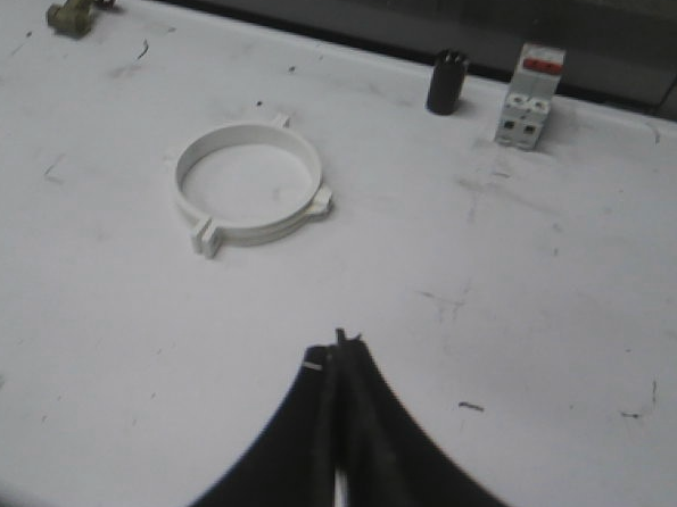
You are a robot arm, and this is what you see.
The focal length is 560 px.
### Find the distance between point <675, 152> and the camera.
51.6cm

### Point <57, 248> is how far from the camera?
41.4cm

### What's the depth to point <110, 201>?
44.6cm

